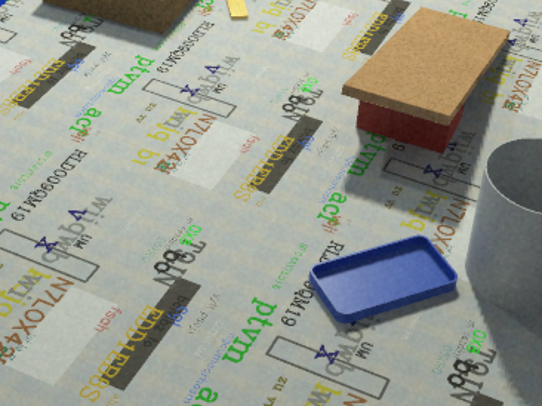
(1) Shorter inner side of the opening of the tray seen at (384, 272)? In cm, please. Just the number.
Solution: 5.2
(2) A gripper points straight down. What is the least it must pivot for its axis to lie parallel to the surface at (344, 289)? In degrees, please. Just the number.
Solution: 90
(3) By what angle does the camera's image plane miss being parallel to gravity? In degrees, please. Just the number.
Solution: 41
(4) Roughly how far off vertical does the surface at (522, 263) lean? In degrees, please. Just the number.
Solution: 1
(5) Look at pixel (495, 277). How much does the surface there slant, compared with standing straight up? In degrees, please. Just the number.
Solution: 1
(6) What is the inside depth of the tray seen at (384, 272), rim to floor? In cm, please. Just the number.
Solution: 0.8
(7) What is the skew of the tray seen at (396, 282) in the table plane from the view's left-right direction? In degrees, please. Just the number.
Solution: 25
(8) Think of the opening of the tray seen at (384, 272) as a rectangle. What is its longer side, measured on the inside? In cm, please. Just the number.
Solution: 10.0
